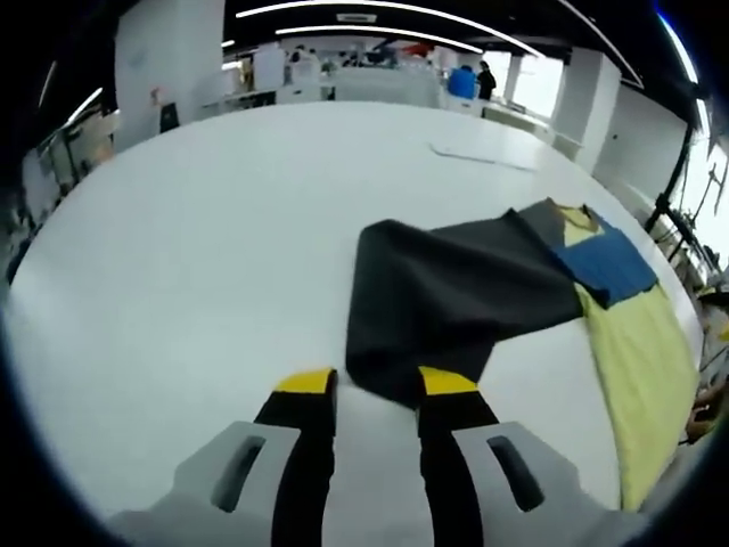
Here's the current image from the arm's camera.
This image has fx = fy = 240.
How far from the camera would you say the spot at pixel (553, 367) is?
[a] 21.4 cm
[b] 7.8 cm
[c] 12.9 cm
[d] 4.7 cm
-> c
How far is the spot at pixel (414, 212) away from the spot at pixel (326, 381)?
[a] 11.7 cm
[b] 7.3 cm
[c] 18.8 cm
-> c
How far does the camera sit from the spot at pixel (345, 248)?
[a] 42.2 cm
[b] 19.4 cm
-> b
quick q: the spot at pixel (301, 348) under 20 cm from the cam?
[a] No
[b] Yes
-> b
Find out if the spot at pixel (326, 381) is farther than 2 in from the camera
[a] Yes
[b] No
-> a
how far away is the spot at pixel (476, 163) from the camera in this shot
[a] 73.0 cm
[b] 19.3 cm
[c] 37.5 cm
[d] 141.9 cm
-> c
